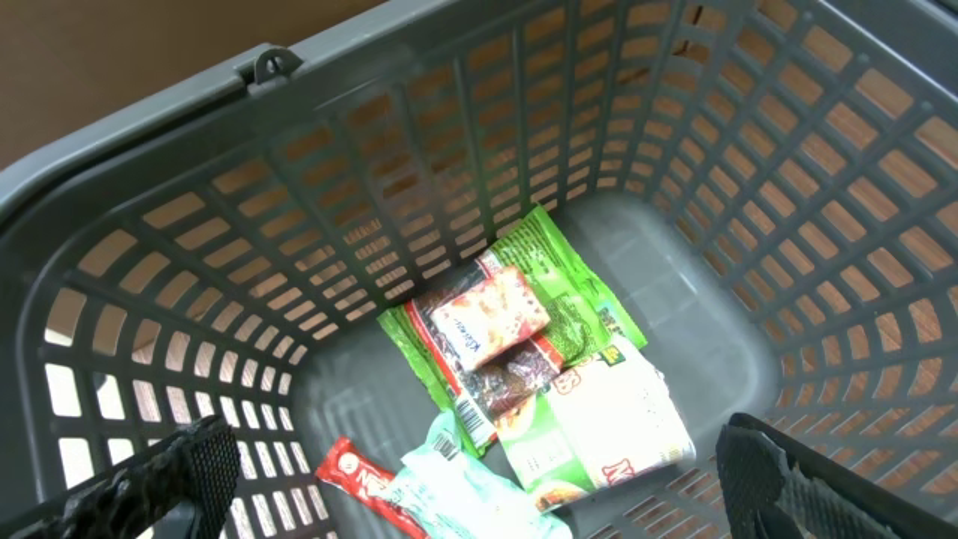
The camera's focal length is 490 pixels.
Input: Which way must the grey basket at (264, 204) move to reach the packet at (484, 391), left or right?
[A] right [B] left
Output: [A] right
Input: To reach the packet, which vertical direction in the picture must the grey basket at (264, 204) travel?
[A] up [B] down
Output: [B] down
